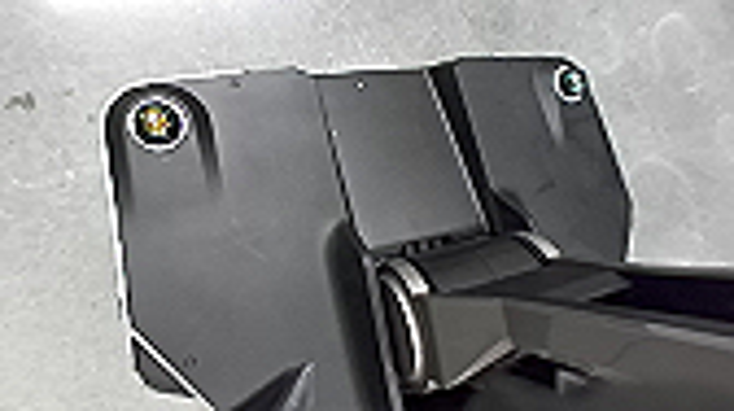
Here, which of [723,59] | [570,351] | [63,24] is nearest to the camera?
[570,351]

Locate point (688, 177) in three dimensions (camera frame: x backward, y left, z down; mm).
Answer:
(-1071, -869, -77)

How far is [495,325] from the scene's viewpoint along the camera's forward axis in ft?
0.99

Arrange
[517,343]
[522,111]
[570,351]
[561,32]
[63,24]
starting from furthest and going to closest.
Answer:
[561,32] → [63,24] → [522,111] → [517,343] → [570,351]

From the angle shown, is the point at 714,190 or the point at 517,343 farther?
the point at 714,190

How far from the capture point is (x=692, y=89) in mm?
1111

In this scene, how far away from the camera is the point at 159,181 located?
15.75 inches

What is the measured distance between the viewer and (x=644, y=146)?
103.6 centimetres

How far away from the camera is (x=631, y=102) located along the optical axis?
1037mm

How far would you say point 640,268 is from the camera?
0.31 m

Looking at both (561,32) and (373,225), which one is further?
(561,32)

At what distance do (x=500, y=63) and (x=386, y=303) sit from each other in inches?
15.19

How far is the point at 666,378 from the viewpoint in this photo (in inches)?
8.11

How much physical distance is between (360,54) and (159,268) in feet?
1.96

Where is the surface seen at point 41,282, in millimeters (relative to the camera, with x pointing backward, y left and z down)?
(-604, 497, 117)

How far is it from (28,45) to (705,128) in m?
1.57

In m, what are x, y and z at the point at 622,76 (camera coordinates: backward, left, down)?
(-1.038, -0.670, -0.339)

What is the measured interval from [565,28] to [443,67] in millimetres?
637

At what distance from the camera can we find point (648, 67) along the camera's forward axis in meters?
1.07

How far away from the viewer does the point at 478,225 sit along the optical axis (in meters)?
0.52

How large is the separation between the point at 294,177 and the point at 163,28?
1.578ft

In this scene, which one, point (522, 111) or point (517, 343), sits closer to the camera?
point (517, 343)

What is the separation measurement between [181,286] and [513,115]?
46.1 centimetres
